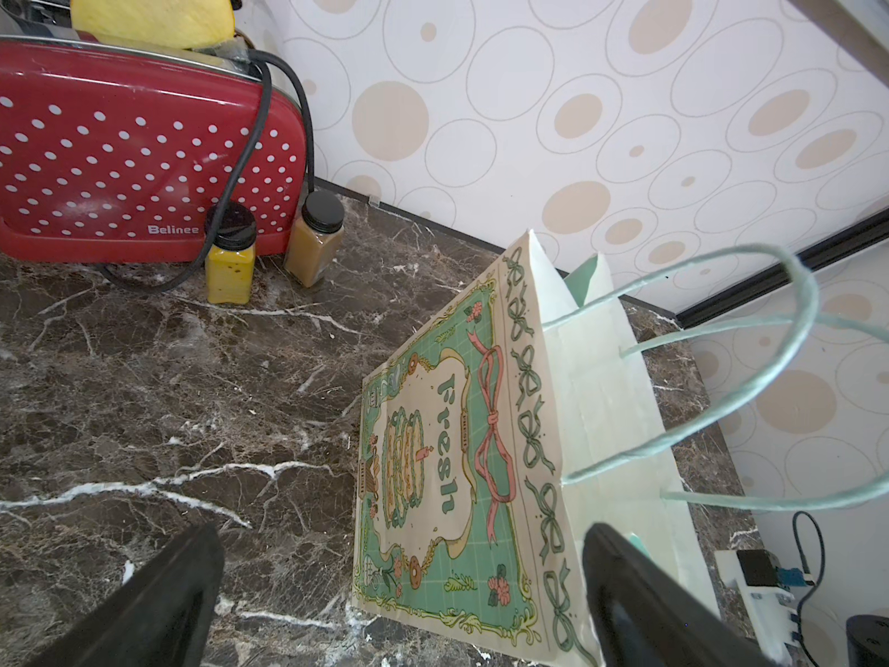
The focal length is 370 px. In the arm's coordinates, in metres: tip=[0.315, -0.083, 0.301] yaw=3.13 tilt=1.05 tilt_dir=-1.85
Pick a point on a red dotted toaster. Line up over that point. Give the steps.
Red dotted toaster: pixel (99, 135)
Where the gripper would land: (260, 559)
Offset right in the picture: about -0.172 m
Offset up in the picture: about 0.248 m
Picture right, in the arm's axes = (cos(yaw), sin(yaw)) = (cos(3.13), sin(3.13)) = (-1.000, 0.012)
Picture up, in the arm's axes = (-sin(yaw), cos(yaw)) = (-0.012, -1.000)
Move = offset right * picture right + offset up * picture up = -0.172 * (-1.000, 0.012) + 0.248 * (-0.012, -1.000) = (0.169, -0.250) m
Target = tip + move = (0.315, -0.083) + (0.169, -0.250) = (0.484, -0.333) m
Length of the move = sqrt(0.169^2 + (-0.250)^2) = 0.302 m
Already lined up (within 0.02 m)? 0.302 >= 0.02, so no
